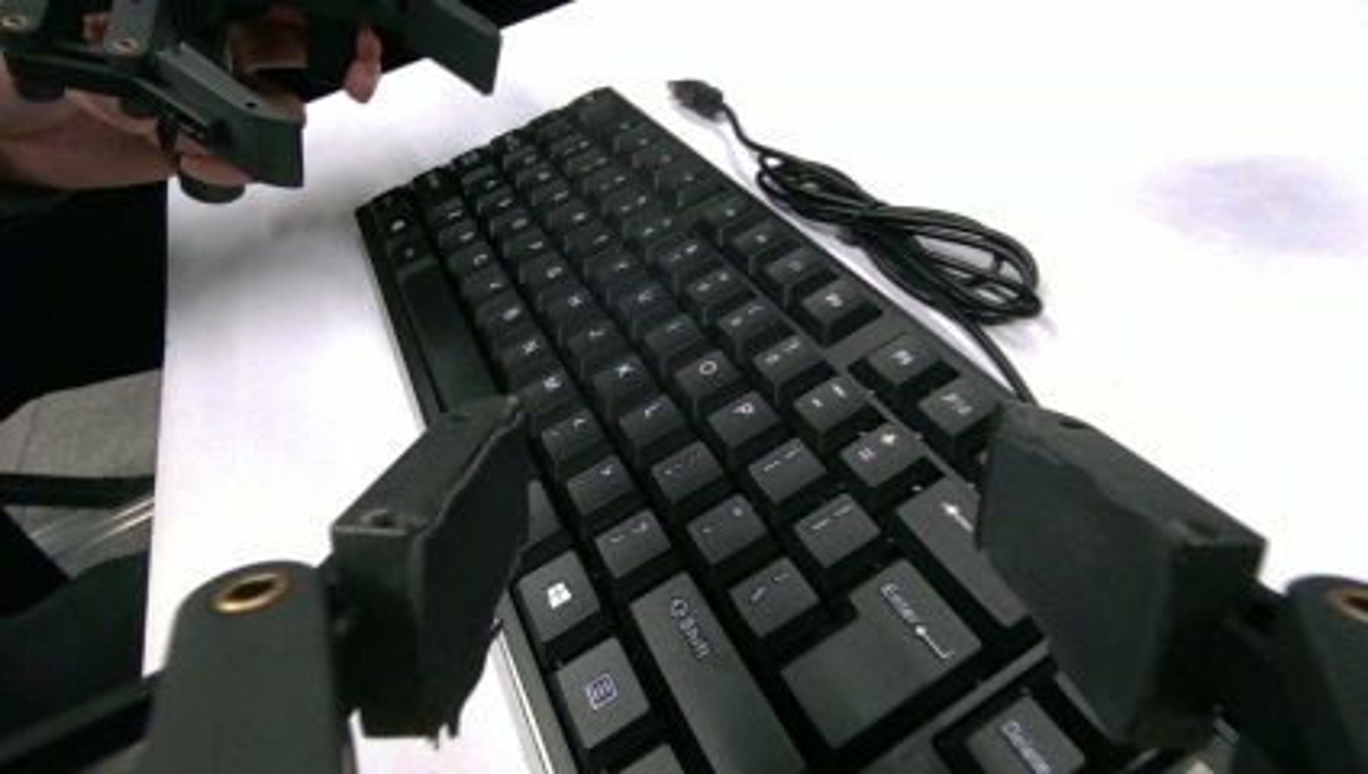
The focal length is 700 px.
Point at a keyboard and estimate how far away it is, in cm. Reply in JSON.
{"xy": [766, 620], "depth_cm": 13.8}
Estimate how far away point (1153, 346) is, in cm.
18.4
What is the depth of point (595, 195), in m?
0.258
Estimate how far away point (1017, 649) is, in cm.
12.6
